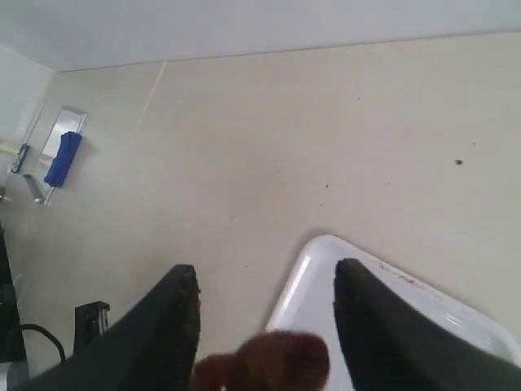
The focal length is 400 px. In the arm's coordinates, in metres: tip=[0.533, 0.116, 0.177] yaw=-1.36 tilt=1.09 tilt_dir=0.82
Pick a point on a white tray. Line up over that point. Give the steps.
White tray: pixel (304, 305)
Where the gripper would land: (498, 339)
Offset right in the picture ~ -0.151 m
Offset up in the picture ~ 0.035 m
Picture right, in the arm's axes = (cos(yaw), sin(yaw)) = (cos(-1.36), sin(-1.36)) = (0.209, -0.978)
Picture up, in the arm's axes = (-sin(yaw), cos(yaw)) = (0.978, 0.209)
Move = offset right * picture right + offset up * picture up = -0.151 * (0.209, -0.978) + 0.035 * (0.978, 0.209) = (0.003, 0.155) m
Target = tip + move = (0.533, 0.116) + (0.003, 0.155) = (0.536, 0.271) m
Distance to move = sqrt(0.003**2 + 0.155**2) = 0.155 m
Lined up before moving (within 0.02 m)? 0.155 >= 0.02, so no
